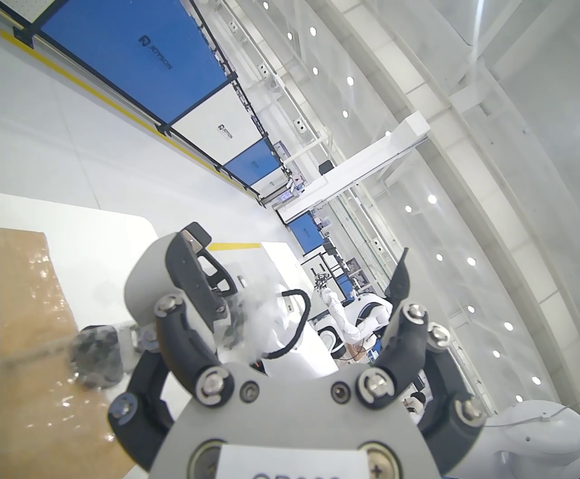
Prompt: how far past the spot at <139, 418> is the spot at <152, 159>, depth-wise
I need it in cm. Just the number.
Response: 207

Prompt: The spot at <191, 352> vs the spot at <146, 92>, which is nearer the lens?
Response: spot at <191, 352>

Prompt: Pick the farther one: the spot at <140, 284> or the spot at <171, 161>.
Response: spot at <171, 161>

